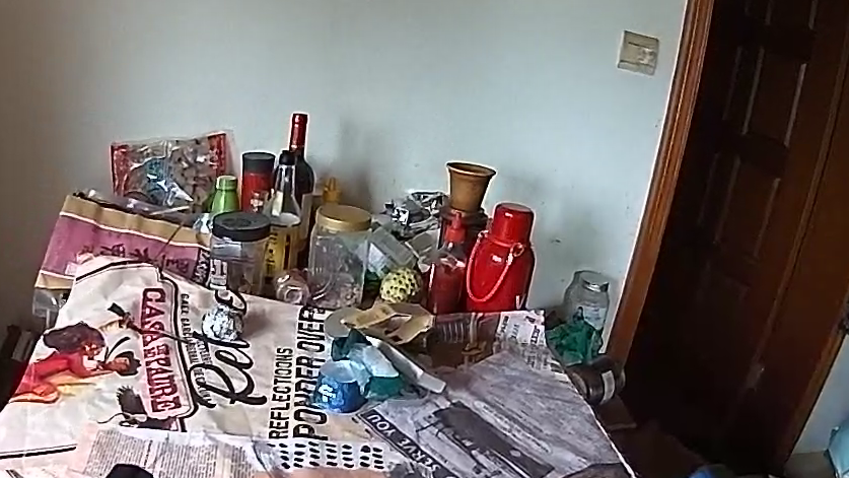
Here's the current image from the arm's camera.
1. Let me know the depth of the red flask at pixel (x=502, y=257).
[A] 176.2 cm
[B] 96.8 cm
B
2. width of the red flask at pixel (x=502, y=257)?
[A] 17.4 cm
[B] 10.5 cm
B
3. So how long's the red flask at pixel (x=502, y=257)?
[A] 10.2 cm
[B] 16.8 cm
B
